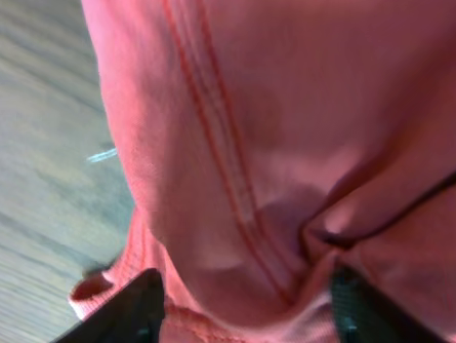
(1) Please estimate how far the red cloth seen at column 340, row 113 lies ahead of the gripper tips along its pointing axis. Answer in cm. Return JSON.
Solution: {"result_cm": 1.7}
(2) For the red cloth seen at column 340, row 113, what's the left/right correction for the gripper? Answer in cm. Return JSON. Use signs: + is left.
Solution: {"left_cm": -2.6}
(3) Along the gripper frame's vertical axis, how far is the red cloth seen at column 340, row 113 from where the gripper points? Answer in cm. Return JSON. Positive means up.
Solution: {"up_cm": 4.5}
